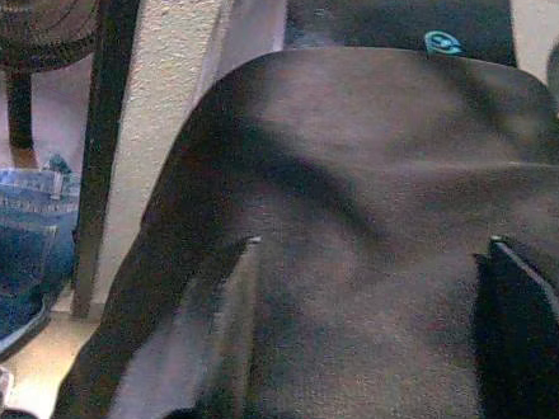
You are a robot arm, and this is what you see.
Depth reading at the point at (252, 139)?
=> 14.3cm.
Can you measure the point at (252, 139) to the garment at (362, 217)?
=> 4.0cm.
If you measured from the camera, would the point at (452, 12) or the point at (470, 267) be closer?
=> The point at (470, 267).
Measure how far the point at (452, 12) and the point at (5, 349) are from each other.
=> 82.7cm.
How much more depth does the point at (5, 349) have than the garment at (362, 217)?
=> 68.8cm.
